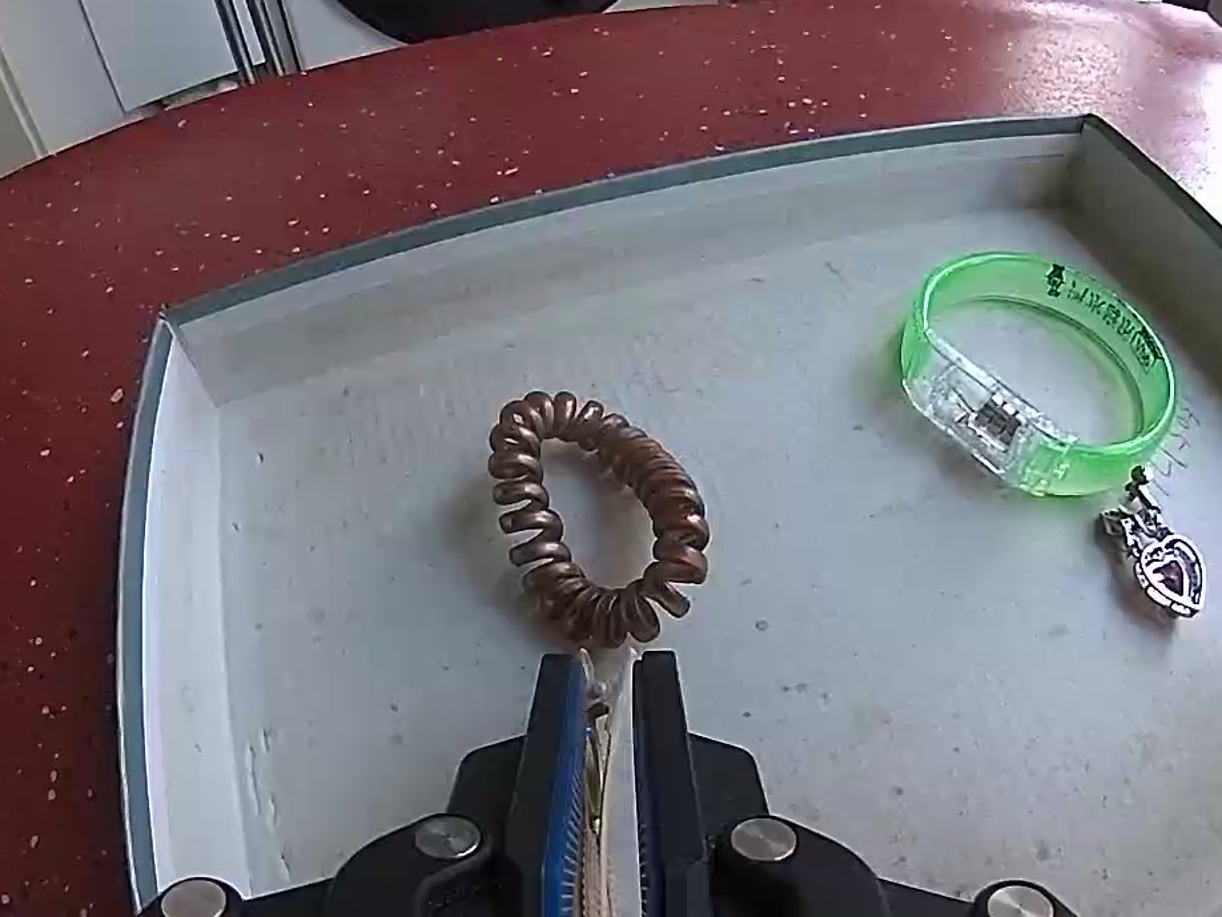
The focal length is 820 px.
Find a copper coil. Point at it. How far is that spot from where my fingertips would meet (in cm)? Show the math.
Where the fingertips would meet: at (612, 681), depth ≈ 13.1 cm
Copper coil: at (586, 611), depth ≈ 15.7 cm
Forward = object depth - fingertip depth = 15.7 - 13.1 = 2.6 cm
Right of the fingertips ≈ -0.5 cm
Down from the fingertips ≈ -0.7 cm
Total distance = √(forward² + right² + down²) = √(2.6² + (-0.5)² + (-0.7)²) = 2.7 cm
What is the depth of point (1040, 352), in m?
0.200
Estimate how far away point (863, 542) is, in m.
0.169
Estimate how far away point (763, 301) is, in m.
0.214
